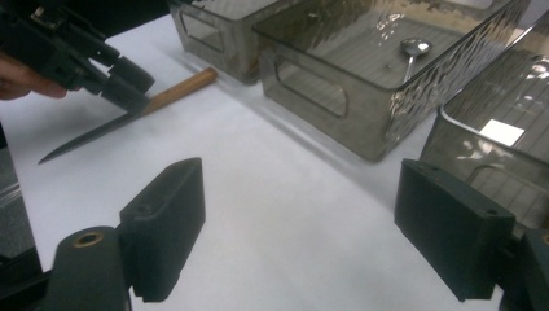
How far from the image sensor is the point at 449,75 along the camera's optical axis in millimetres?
239

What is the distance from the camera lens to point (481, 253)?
0.068 m

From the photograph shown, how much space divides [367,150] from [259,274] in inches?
5.01

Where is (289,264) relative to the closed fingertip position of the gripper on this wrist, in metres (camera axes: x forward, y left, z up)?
(0.078, -0.002, -0.068)

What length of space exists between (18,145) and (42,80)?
10.9 centimetres

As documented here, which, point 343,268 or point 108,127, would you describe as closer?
point 343,268

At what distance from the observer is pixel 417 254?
0.614 feet

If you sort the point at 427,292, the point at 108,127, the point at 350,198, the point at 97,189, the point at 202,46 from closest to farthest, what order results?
the point at 427,292 < the point at 350,198 < the point at 97,189 < the point at 108,127 < the point at 202,46

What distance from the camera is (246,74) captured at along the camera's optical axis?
31.8 cm

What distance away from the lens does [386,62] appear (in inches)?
13.05

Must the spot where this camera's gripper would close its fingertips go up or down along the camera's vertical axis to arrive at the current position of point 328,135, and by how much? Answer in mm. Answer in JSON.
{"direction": "up", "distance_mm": 25}

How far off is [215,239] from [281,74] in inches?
6.17

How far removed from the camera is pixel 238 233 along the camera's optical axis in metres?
0.209

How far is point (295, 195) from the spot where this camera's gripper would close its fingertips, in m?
0.118

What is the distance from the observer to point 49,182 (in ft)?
0.854

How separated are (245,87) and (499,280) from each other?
0.975 feet

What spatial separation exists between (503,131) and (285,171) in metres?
0.195

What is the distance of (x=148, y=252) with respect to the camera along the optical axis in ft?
0.214

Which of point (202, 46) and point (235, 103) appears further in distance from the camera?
point (202, 46)

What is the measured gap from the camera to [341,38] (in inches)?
14.22

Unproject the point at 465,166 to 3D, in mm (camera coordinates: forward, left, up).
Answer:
(168, -115, -7)

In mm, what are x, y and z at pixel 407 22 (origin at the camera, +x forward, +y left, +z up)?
(390, -186, 185)

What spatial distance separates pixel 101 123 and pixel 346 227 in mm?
279

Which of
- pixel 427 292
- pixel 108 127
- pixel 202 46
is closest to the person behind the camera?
pixel 427 292

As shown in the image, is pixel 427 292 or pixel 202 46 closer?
pixel 427 292

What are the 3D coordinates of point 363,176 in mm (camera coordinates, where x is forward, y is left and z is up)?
(232, -73, -18)

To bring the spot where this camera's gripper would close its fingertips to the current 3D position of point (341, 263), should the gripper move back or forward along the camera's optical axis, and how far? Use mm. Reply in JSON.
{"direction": "forward", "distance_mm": 76}
